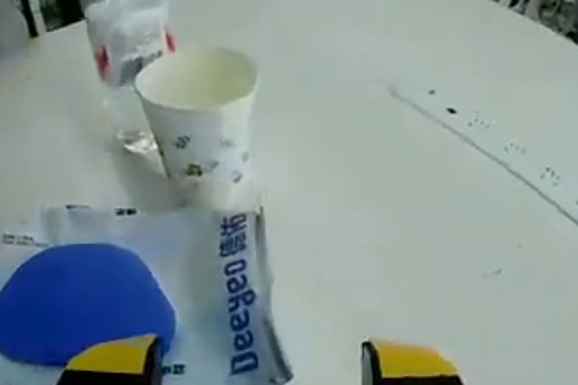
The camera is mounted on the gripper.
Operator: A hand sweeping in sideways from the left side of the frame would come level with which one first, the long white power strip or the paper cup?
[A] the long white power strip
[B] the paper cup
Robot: B
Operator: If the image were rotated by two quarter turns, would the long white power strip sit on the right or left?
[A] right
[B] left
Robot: B
